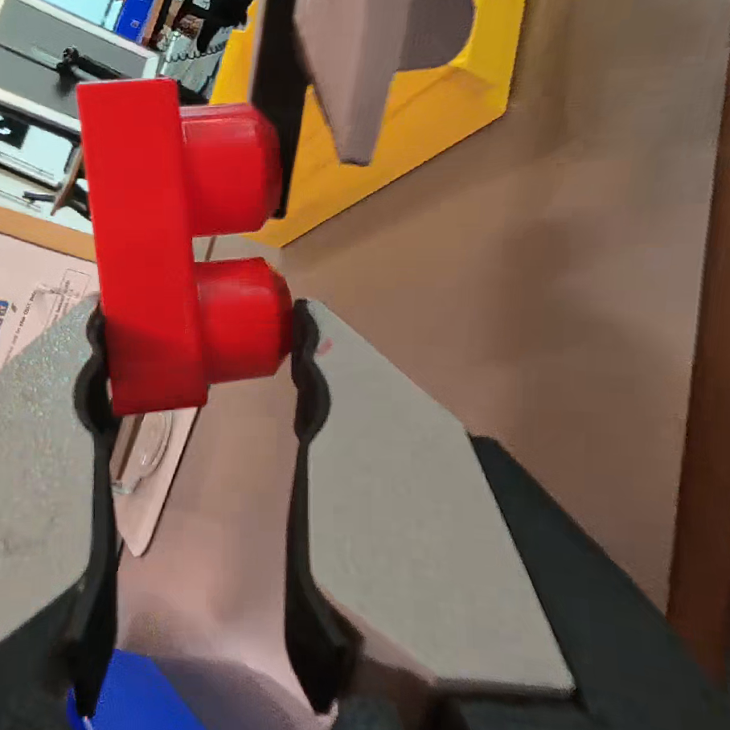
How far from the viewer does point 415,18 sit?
184 millimetres

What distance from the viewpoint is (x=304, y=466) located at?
0.300 ft

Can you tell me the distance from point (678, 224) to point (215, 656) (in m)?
0.38

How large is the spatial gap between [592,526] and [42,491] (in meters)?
0.23

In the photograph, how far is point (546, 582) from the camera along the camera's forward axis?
8.0cm

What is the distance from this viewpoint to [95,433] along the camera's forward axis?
9.7 cm

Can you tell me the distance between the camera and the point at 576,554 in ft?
0.28

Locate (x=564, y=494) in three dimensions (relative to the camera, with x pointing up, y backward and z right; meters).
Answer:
(-0.051, -0.285, 0.073)

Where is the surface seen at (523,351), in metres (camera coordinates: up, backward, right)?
(0.006, -0.328, 0.067)

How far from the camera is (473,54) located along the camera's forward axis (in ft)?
1.21

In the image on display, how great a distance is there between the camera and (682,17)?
328mm

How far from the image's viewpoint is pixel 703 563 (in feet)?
0.83

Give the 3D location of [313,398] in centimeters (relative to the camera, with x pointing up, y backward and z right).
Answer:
(-0.5, -10.4, -0.9)

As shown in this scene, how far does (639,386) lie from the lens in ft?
0.91
